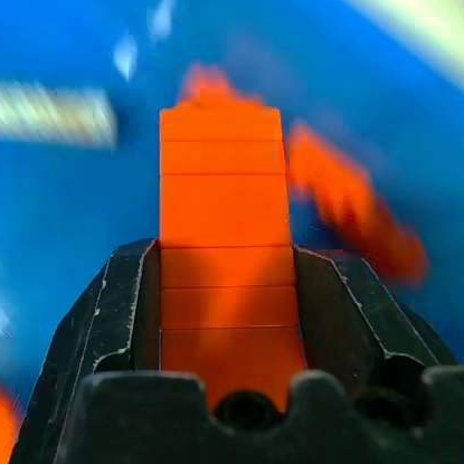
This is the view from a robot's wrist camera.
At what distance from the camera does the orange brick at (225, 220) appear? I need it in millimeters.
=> 106 mm
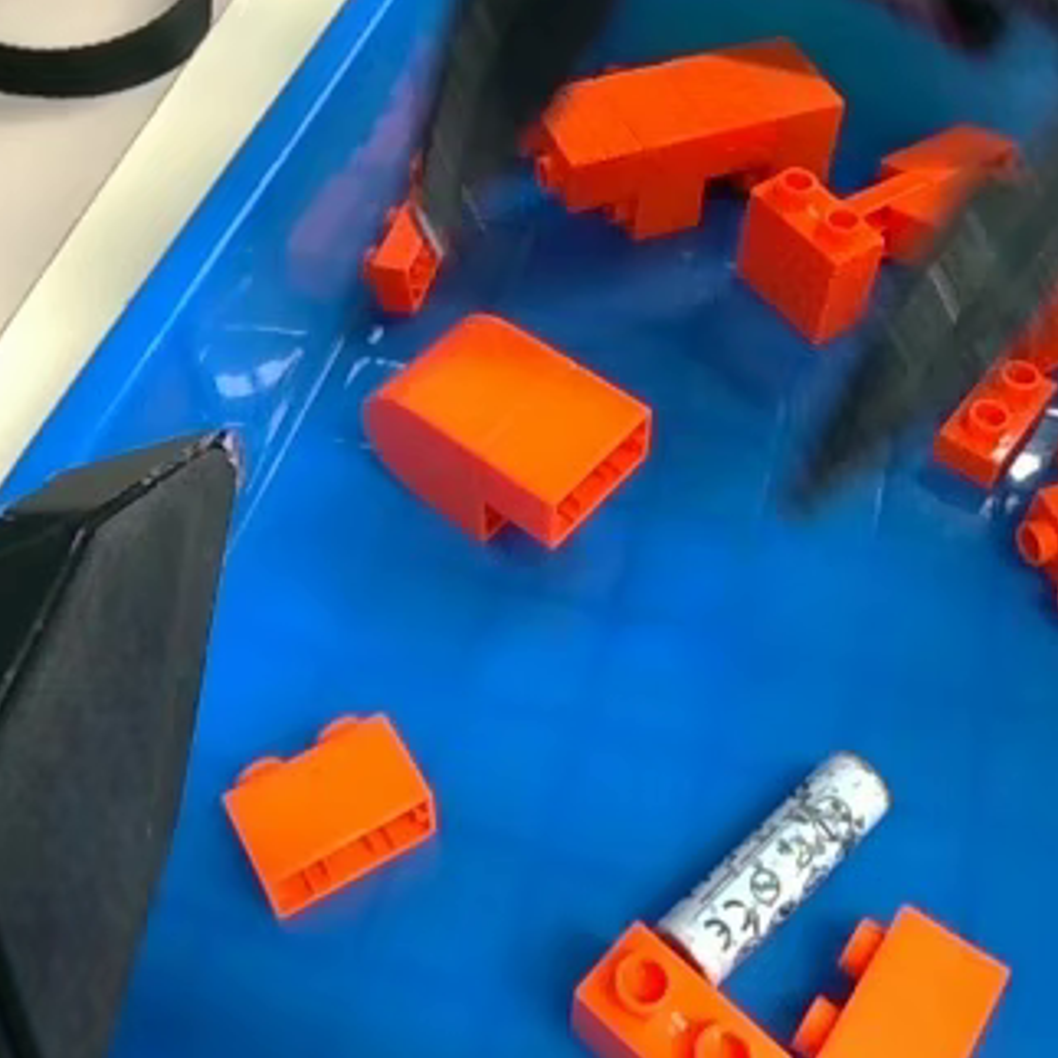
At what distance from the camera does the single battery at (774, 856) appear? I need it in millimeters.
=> 200 mm
